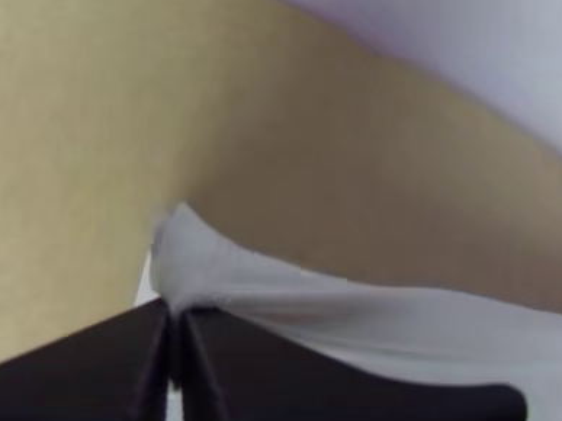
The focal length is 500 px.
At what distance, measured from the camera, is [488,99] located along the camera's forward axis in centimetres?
35.8

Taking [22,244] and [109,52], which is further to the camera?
[109,52]

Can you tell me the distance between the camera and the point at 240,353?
0.228ft

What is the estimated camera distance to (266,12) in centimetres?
25.3

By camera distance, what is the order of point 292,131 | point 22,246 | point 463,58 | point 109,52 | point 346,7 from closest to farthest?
point 22,246 → point 109,52 → point 292,131 → point 346,7 → point 463,58

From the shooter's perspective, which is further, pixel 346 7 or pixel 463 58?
pixel 463 58

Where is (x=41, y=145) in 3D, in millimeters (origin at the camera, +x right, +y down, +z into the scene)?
(-95, -26, 183)

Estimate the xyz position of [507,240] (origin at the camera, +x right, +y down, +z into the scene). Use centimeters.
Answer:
(15.5, 2.2, 31.7)

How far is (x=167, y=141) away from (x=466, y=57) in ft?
0.717

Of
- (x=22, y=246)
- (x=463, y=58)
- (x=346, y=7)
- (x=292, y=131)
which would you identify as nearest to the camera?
(x=22, y=246)

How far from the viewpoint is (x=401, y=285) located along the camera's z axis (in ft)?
0.850

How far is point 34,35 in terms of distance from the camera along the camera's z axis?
18.9 cm

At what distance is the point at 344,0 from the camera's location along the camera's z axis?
0.277 m

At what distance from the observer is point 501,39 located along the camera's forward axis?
29.3 cm

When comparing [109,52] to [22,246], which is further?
[109,52]

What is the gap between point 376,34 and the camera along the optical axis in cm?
30.3

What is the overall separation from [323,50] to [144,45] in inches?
3.98

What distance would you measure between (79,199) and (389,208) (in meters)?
0.159

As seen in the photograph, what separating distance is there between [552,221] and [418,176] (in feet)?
0.516

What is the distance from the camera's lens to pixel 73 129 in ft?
0.626

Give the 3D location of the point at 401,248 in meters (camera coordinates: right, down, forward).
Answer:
(0.065, 0.021, 0.265)

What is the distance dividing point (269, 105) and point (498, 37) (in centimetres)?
16.8

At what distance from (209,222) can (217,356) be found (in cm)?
14.7
